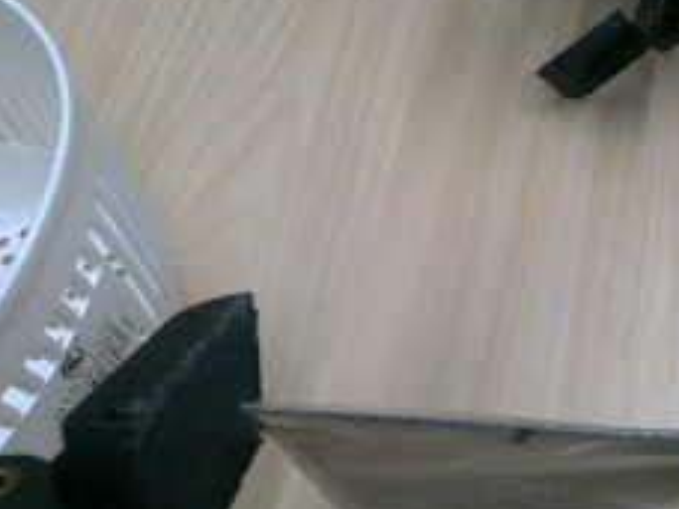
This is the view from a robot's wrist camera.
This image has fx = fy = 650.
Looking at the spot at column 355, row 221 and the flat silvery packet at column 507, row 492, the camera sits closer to the flat silvery packet at column 507, row 492.
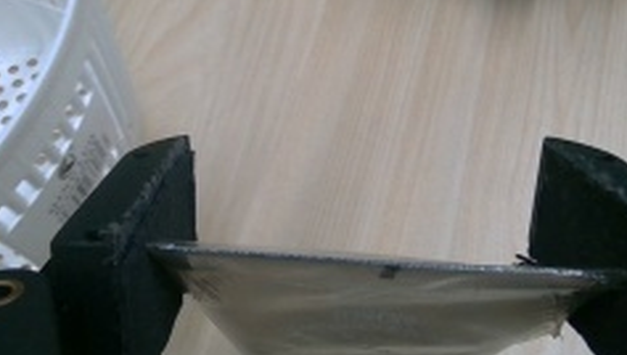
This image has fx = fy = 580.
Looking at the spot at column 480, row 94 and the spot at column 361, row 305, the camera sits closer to the spot at column 361, row 305.
